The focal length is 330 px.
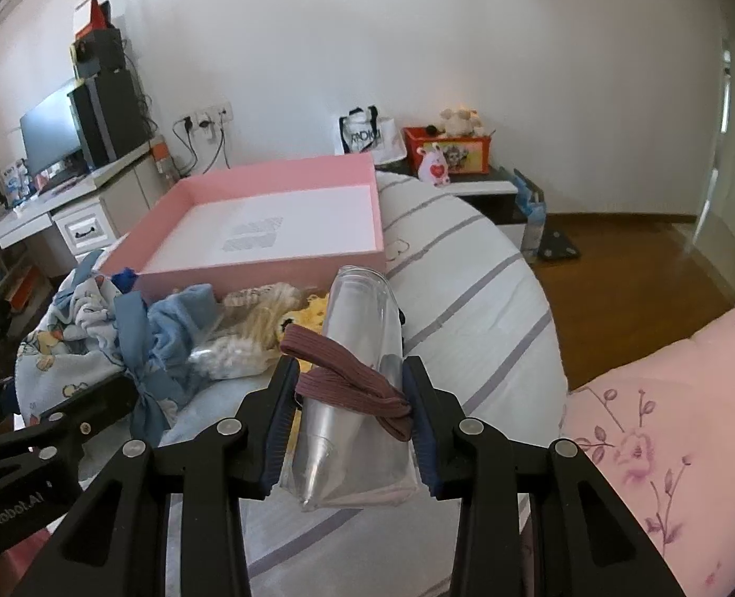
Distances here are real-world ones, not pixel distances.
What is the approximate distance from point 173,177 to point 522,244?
1.797m

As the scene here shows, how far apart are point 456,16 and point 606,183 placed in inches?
55.98

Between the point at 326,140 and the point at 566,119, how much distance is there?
4.416 feet

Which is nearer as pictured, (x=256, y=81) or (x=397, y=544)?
(x=397, y=544)

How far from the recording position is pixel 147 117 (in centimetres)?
119.6

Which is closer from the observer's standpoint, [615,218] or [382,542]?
[382,542]

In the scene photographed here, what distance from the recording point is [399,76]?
1.248 metres

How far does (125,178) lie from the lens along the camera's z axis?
3.434 feet

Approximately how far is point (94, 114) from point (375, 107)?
127.4cm

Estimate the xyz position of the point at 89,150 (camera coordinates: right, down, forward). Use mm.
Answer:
(-1235, -655, 941)

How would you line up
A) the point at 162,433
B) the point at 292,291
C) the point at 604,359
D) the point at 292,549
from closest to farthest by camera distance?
the point at 292,549 → the point at 162,433 → the point at 292,291 → the point at 604,359

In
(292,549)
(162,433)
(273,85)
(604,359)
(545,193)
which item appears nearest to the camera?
(292,549)

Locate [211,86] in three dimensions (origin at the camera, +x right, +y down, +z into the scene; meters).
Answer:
(-0.730, -1.009, 1.177)

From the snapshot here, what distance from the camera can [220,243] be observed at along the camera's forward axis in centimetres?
37.5

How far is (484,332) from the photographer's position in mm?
247

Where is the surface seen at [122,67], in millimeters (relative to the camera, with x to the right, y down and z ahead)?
(-1157, -1103, 915)

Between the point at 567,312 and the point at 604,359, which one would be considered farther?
the point at 567,312

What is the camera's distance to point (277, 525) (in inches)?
5.83

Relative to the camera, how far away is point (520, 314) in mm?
258

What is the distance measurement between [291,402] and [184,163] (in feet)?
5.802

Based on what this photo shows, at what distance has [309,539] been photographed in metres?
0.142

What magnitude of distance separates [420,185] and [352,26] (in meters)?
1.207

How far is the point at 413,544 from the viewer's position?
0.455ft
